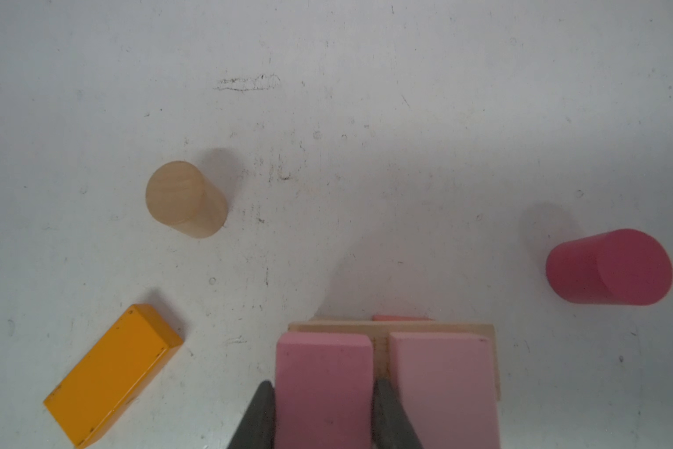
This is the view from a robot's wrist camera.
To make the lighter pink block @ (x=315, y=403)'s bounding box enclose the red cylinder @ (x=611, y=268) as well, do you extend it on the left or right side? right
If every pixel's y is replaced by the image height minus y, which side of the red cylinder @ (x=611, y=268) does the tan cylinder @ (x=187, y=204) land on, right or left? left
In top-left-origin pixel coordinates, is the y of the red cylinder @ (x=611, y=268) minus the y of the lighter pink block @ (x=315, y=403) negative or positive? negative
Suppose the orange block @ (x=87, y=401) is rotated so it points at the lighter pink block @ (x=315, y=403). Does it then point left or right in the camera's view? right
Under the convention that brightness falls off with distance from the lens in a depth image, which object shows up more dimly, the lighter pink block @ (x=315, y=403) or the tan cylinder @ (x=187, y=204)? the tan cylinder
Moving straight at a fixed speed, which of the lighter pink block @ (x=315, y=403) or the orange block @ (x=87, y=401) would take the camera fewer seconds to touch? the lighter pink block
